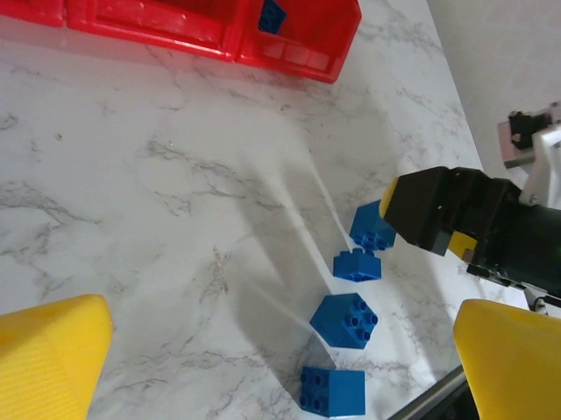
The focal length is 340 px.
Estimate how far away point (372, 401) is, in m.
0.307
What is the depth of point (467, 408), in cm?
36.5
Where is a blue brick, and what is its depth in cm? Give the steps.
Pixel: (359, 266)
Opposite edges: (333, 265), (380, 265)
Apparent size = 380 − 333 = 47 px
Actual size ≈ 4.3 cm
Distance from the camera = focal length × actual size ÷ apparent size = 340 × 4.3 ÷ 47 = 31.1 cm
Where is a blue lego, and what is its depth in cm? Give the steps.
Pixel: (344, 319)
Opposite edges: (324, 298), (366, 345)
Apparent size = √((366 − 324)² + (345 − 298)²) = 63 px
Actual size ≈ 5.2 cm
Distance from the camera = focal length × actual size ÷ apparent size = 340 × 5.2 ÷ 63 = 28.1 cm
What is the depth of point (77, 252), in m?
0.207
